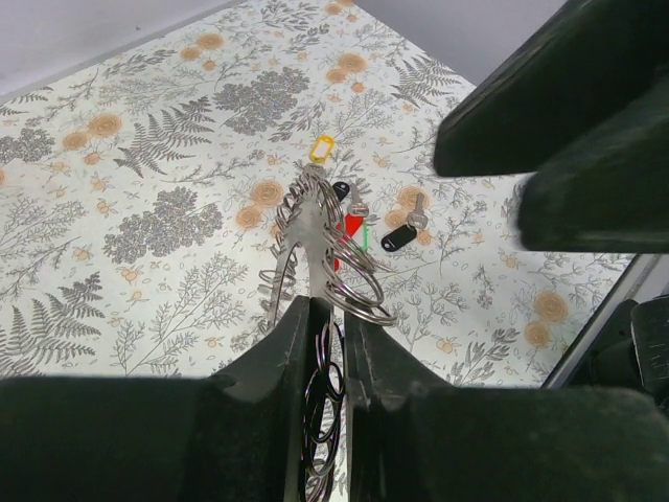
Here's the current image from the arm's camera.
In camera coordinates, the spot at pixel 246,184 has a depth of 20 in.
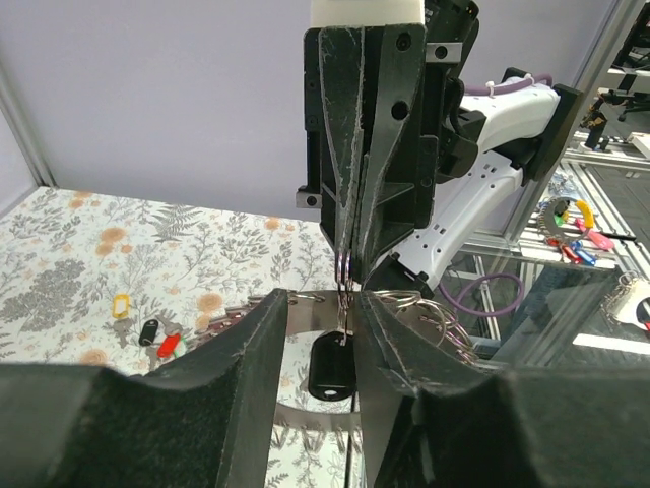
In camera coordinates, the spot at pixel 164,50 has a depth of 27 in.
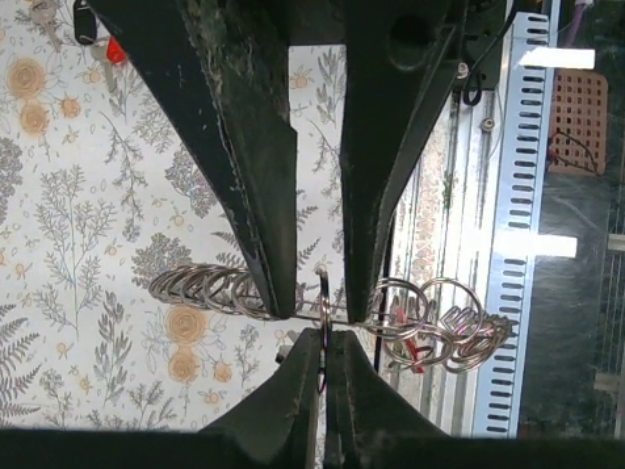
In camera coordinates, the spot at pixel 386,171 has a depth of 4 in.
